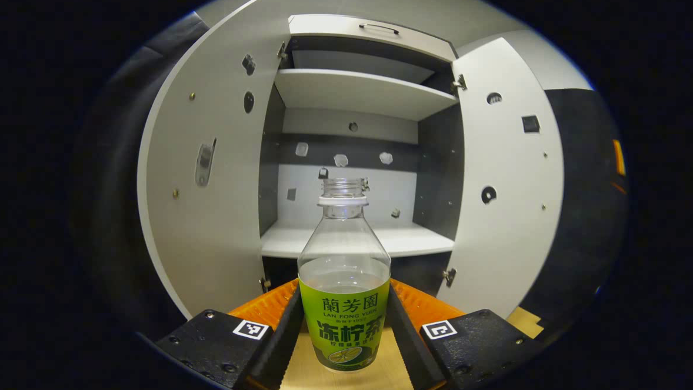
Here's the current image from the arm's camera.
Operator: How far away does pixel (414, 65) sit from the point where this was shot in millimetres? Return JSON.
Robot: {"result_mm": 444}
Operator: Which one is more in the foreground, pixel (287, 133) or pixel (253, 263)? Return JSON.
Robot: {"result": "pixel (253, 263)"}
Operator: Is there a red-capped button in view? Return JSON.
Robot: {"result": false}
Operator: From this vantage point, how far off is the green label in millimetres? Return JSON.
Robot: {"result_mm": 92}
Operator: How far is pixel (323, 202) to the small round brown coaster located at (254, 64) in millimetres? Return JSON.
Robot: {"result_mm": null}
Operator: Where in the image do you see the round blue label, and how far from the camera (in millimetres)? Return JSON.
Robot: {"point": null, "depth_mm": null}
